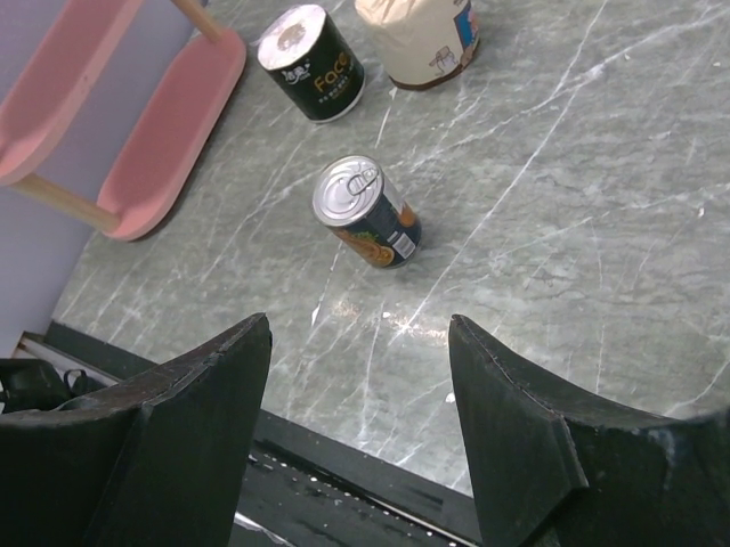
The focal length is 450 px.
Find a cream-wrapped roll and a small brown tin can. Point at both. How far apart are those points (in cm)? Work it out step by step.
Cream-wrapped roll: at (424, 39), depth ≈ 48.0 cm
Small brown tin can: at (356, 202), depth ≈ 39.5 cm
Difference across the image ≈ 20.2 cm
Depth difference = 48.0 − 39.5 = 8.5 cm
Total distance = √(difference across the image² + depth difference²) = √(20.2² + 8.5²) = 21.9 cm
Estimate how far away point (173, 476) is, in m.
0.080
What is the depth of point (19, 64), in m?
0.667
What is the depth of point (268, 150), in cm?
63.5
